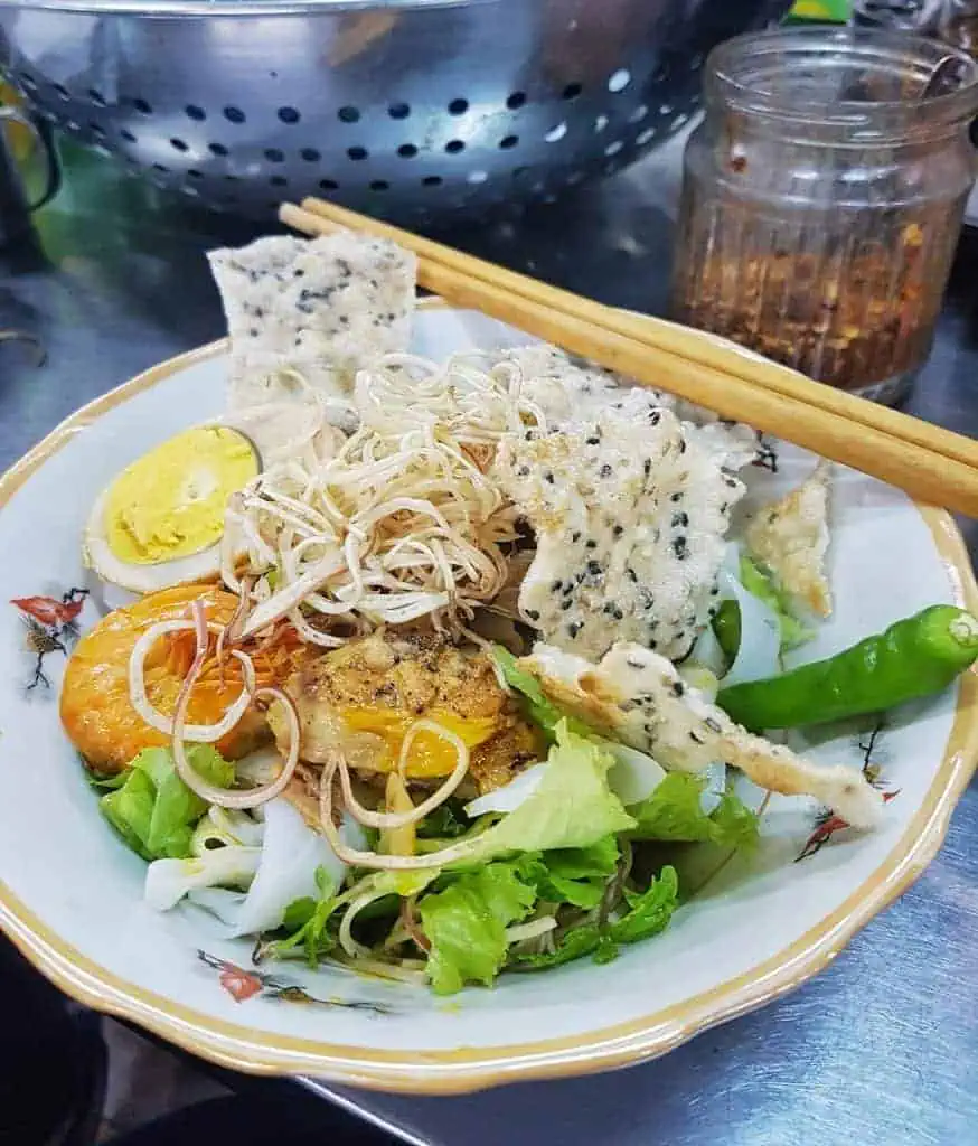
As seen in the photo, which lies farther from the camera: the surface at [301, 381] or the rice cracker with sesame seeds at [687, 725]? The surface at [301, 381]
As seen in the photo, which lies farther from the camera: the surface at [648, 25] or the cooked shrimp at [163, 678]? The surface at [648, 25]
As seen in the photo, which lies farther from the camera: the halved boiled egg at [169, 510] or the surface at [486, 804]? The halved boiled egg at [169, 510]
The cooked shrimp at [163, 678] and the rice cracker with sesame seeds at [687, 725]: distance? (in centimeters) 11.4 cm
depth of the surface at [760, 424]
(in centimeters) 37.2 cm
